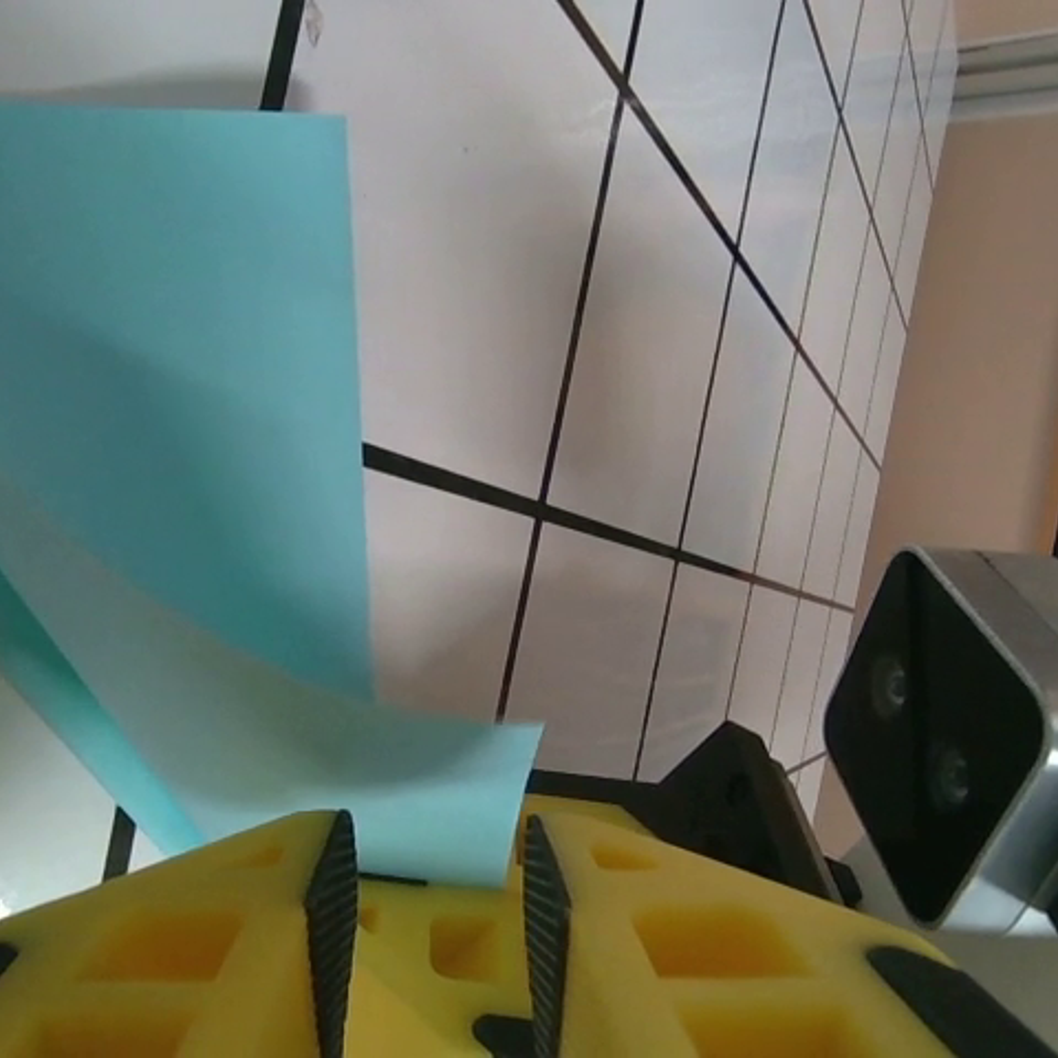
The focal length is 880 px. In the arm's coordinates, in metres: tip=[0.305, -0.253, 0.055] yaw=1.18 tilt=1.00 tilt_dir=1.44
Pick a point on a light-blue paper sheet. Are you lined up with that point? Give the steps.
Light-blue paper sheet: at (58, 329)
Where the gripper would land if lowered vertically: (168, 744)
Offset right in the image ≈ -0.009 m
Offset up in the image ≈ 0.054 m
Image right, in the arm's axes = (cos(yaw), sin(yaw)) = (cos(1.18), sin(1.18)) = (0.381, 0.925)
Image up, in the arm's axes = (-sin(yaw), cos(yaw)) = (-0.925, 0.381)
Move = offset right × image right + offset up × image up = -0.009 × (0.381, 0.925) + 0.054 × (-0.925, 0.381) = (-0.053, 0.012) m
New position = tip + move = (0.305, -0.253) + (-0.053, 0.012) = (0.252, -0.241) m
Length of the move = √((-0.053)² + 0.012²) = 0.054 m
Lined up (within 0.02 m)? 0.054 ≥ 0.02, so no
